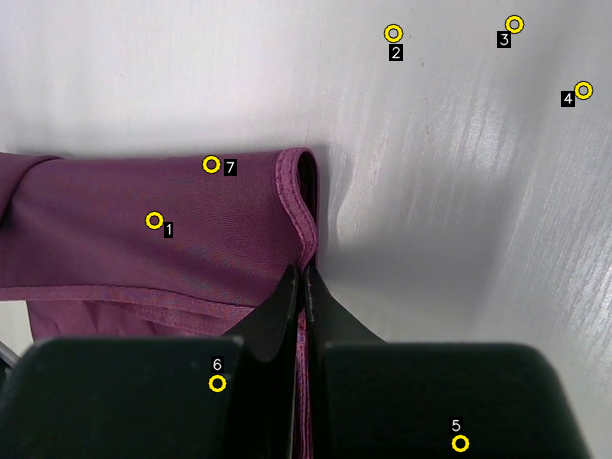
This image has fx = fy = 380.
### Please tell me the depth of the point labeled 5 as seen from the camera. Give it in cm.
Around 2.8 cm.

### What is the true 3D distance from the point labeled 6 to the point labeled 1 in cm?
Around 15.9 cm.

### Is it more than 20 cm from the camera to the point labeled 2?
No.

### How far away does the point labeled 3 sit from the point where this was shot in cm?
Around 10.1 cm.

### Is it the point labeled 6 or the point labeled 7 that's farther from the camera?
The point labeled 7.

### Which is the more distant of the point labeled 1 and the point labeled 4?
The point labeled 1.

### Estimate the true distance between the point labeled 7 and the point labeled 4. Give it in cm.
Around 12.6 cm.

